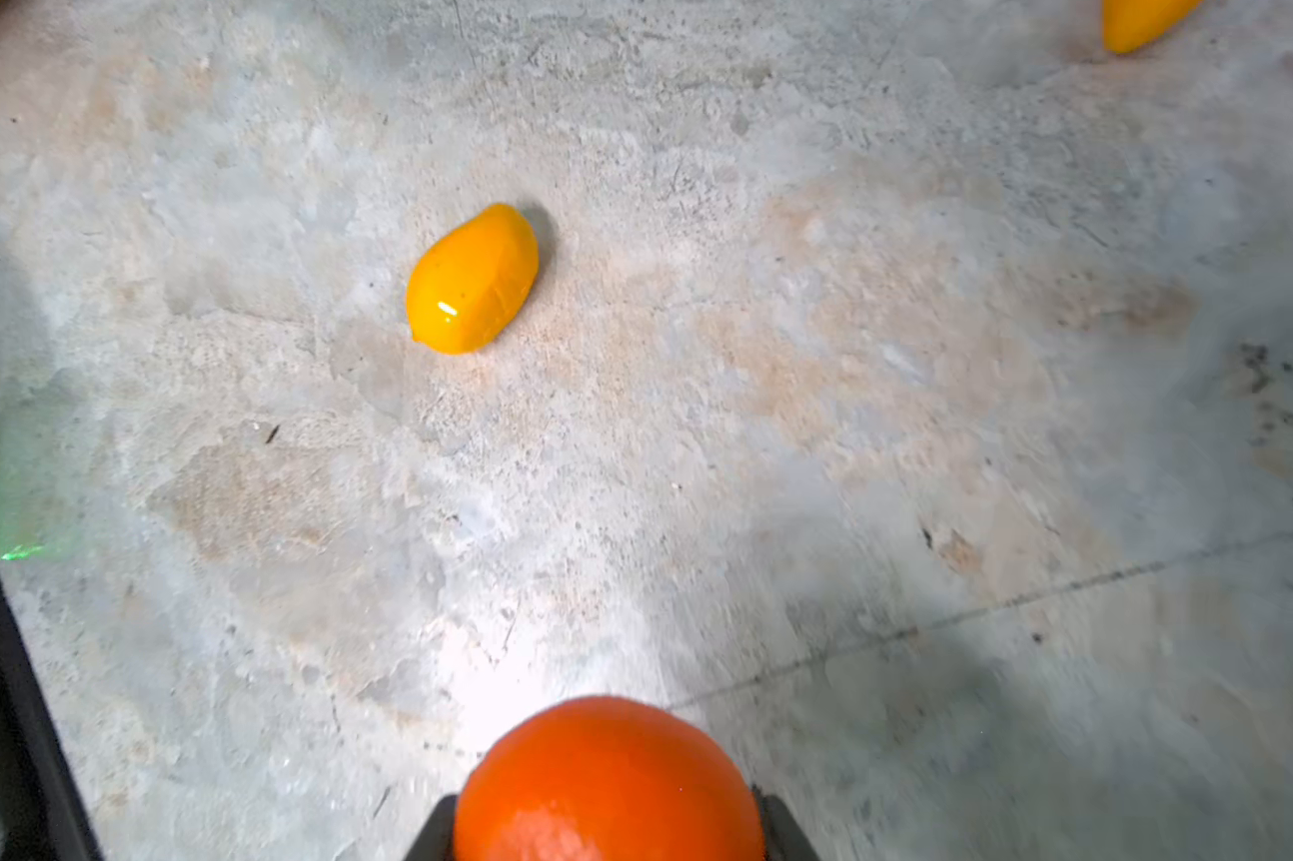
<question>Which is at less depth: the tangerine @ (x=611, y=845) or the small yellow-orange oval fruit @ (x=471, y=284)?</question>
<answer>the tangerine</answer>
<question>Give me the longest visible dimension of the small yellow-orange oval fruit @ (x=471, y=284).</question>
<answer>3.9 centimetres</answer>
